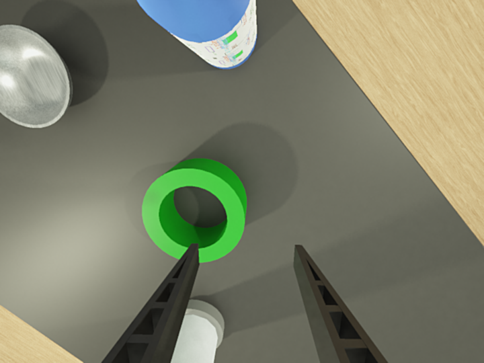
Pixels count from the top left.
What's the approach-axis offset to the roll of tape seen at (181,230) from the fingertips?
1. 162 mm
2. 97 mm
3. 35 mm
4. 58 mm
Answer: 1.
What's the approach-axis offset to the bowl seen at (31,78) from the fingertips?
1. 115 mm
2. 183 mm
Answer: 2.
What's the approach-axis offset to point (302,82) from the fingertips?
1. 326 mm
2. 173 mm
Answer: 2.
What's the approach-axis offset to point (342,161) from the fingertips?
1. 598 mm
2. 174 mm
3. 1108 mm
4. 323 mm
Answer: 2.
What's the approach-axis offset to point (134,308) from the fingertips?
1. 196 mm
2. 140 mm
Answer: 1.
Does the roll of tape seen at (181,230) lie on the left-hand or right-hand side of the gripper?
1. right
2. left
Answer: 2.
